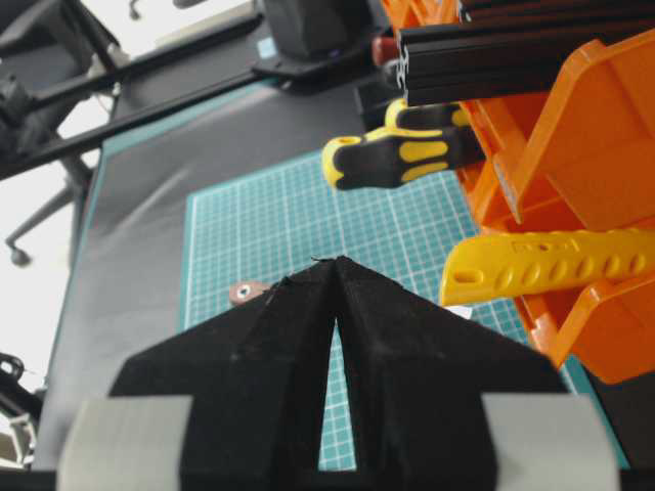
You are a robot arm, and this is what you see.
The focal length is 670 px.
> How far is it from the point at (19, 302) over to the point at (287, 243)?
[A] 1592 mm [B] 5669 mm [C] 3005 mm [D] 10697 mm
A
> The point at (123, 151) — depth?
[A] 3414 mm [B] 385 mm [C] 1649 mm [D] 796 mm
D
> Now find how far the point at (272, 164) is from the point at (601, 118).
[A] 1125 mm [B] 529 mm
B
> distance from the point at (123, 151) to the point at (599, 315)?
[A] 1151 mm [B] 1964 mm [C] 395 mm [D] 674 mm
D
> What's the depth to the point at (601, 118)?
[A] 321 mm [B] 174 mm
B
> Taking 3300 mm as the threshold, is the point at (19, 302) beyond it from the camera?
[A] Yes [B] No
B
> how far away is the point at (287, 243) from the camera in this shot
[A] 1092 mm [B] 595 mm [C] 177 mm [D] 324 mm
B
